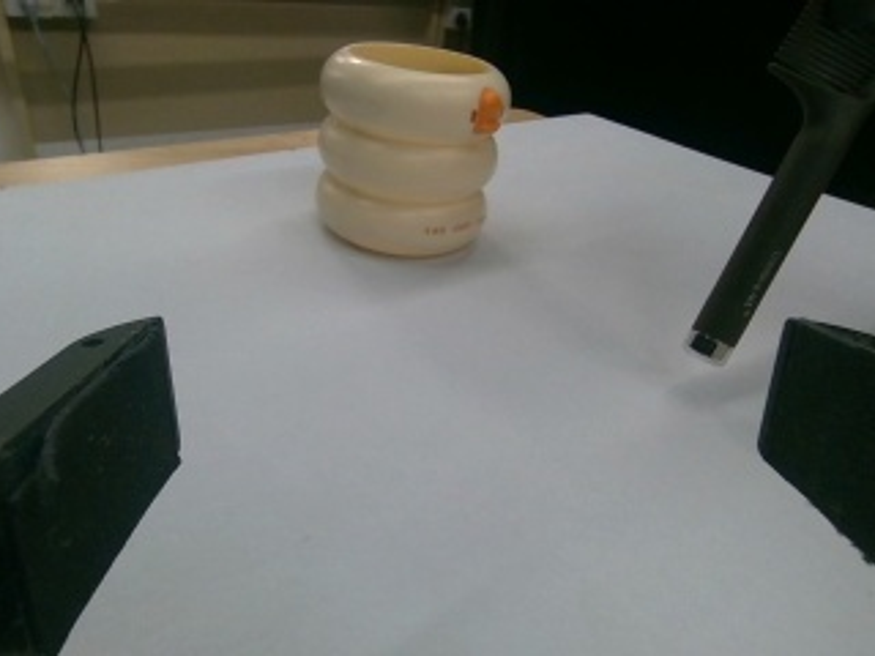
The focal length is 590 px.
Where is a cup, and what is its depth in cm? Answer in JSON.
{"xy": [414, 97], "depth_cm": 28.4}
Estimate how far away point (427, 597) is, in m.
0.167
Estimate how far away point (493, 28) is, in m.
1.483
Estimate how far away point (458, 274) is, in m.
0.326
